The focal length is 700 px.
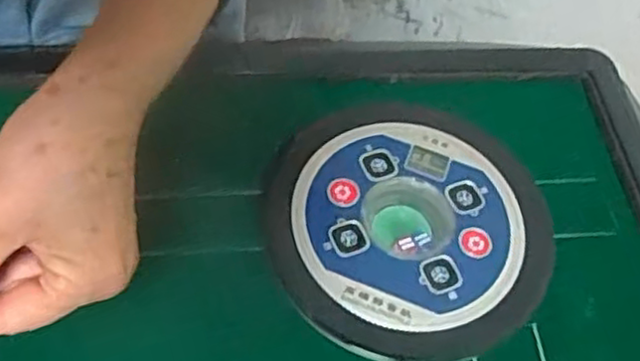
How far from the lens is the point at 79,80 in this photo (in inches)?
11.60

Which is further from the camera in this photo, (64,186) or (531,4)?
(531,4)

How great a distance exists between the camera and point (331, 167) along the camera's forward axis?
0.483 m

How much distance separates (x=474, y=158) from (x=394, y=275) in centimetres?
11.1

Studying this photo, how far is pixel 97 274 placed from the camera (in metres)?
0.299

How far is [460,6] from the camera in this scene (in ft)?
3.340

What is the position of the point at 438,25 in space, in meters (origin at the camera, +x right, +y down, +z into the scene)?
(0.180, -0.235, 1.070)

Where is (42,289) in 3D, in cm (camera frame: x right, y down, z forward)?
(-12.1, 4.8, 30.0)

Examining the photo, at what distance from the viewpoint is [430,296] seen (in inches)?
17.33

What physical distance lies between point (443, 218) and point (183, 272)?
7.32 inches

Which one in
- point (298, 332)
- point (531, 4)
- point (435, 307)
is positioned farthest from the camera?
point (531, 4)

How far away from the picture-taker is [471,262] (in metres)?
0.459

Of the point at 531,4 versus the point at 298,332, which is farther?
the point at 531,4

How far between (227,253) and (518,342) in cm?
20.8

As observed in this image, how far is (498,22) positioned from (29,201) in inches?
32.25

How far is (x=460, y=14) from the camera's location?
102.4 cm

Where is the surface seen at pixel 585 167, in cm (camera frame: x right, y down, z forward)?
(20.8, -1.0, 55.9)

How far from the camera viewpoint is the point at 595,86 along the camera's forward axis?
59.2cm

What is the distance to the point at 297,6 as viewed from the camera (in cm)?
87.9

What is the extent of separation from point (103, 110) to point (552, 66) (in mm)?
426

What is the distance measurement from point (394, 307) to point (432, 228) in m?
0.072

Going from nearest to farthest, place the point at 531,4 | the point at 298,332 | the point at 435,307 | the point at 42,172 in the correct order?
1. the point at 42,172
2. the point at 435,307
3. the point at 298,332
4. the point at 531,4

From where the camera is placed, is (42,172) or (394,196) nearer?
(42,172)
